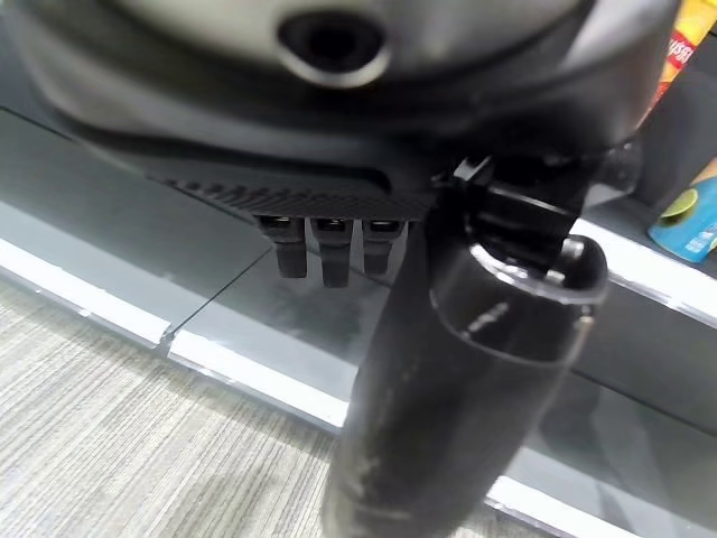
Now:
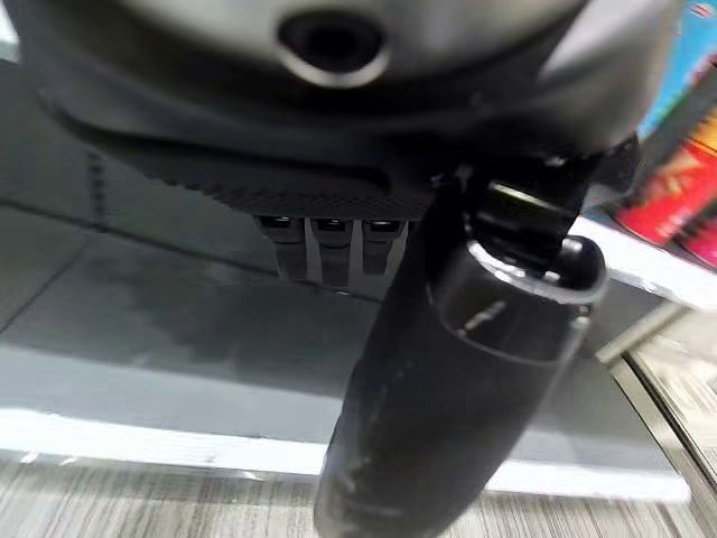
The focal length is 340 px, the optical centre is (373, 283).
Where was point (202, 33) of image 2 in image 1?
on the gripper
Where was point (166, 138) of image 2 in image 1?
on the gripper
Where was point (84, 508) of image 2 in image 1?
[225, 431]
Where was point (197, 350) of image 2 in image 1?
[324, 332]
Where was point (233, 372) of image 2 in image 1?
[347, 356]
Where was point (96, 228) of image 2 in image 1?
hidden
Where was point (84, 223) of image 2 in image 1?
hidden
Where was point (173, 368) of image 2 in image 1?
[305, 341]
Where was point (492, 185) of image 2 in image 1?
on the gripper
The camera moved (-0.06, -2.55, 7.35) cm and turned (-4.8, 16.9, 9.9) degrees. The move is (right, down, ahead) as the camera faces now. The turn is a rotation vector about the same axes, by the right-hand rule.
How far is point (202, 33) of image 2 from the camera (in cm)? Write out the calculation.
In image 1: it moves with the camera, so can't triangulate
Estimated depth ≈ 3.8 cm
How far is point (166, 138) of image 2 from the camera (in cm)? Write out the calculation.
In image 1: it moves with the camera, so can't triangulate
Estimated depth ≈ 5.1 cm
